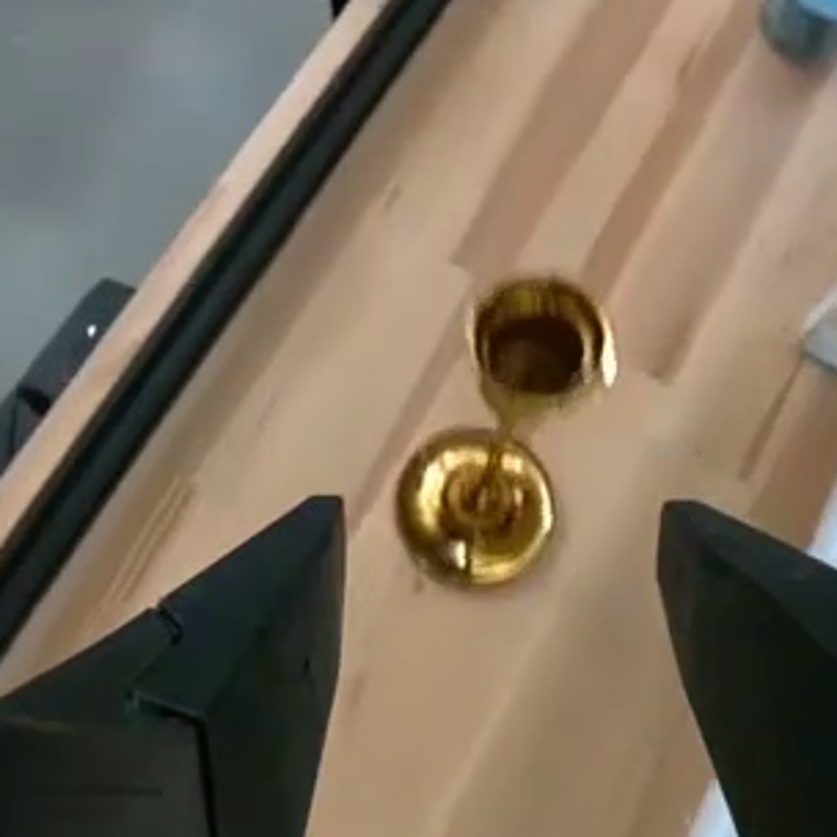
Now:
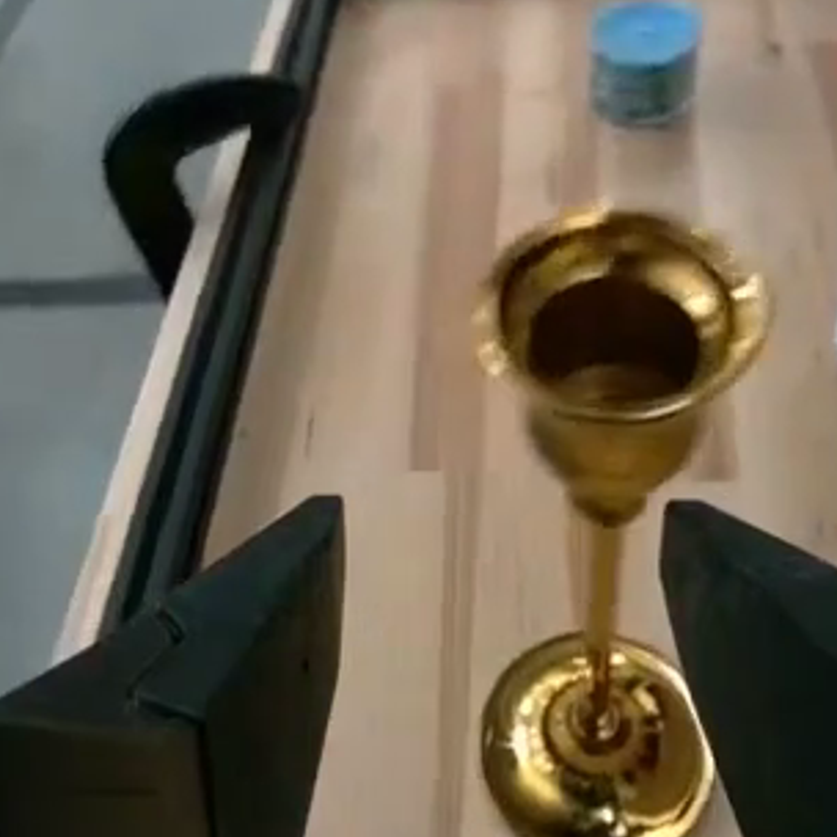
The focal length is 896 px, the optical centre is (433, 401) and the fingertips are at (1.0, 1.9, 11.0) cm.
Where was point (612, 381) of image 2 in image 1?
[533, 354]
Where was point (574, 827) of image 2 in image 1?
[437, 548]
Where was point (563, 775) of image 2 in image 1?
[443, 514]
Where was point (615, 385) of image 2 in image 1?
[534, 358]
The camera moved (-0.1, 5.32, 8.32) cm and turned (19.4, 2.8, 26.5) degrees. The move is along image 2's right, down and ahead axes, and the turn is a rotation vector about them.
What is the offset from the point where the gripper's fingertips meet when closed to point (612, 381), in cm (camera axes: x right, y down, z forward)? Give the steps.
Same point in image 1: (533, 354)
Lens distortion: small
With the camera's turn undone = (533, 354) rotated by (-19.4, -2.8, -26.5) degrees = (531, 621)
Shift in y = 621 - 381 = 240 px
Pixels from centre = 621 - 401 = 220 px
Depth = (focal length * move down - pixels from centre * move ahead) / shift = (896 * 5.32 - 220 * 8.32) / 240 = (4766.72 - 1830.4) / 240 = 2936.32 / 240 = 12.2 cm
Right of the camera = (x - centre x) * depth / focal length = (612 - 433) * 12.2 / 896 = 2.4 cm
Down from the camera = (y - centre y) * depth / focal length = (381 - 401) * 12.2 / 896 = -0.3 cm
From the fingertips = (right, down, depth) - fingertips = (2.4, -0.3, 12.2) - (1.0, 1.9, 11.0) = (1.4, -2.2, 1.2) cm
Between the fingers? no
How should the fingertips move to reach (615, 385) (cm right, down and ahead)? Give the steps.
Same point in image 1: (534, 358)
Lens distortion: small
With the camera's turn undone = (534, 358) rotated by (-19.4, -2.8, -26.5) degrees = (534, 625)
Shift in y = 625 - 385 = 240 px
Pixels from centre = 625 - 401 = 224 px
Depth = (focal length * move down - pixels from centre * move ahead) / shift = (896 * 5.32 - 224 * 8.32) / 240 = (4766.72 - 1863.68) / 240 = 2903.04 / 240 = 12.1 cm
Right of the camera = (x - centre x) * depth / focal length = (615 - 433) * 12.1 / 896 = 2.5 cm
Down from the camera = (y - centre y) * depth / focal length = (385 - 401) * 12.1 / 896 = -0.2 cm
From the fingertips = (right, down, depth) - fingertips = (2.5, -0.2, 12.1) - (1.0, 1.9, 11.0) = (1.5, -2.1, 1.1) cm
Between the fingers? no
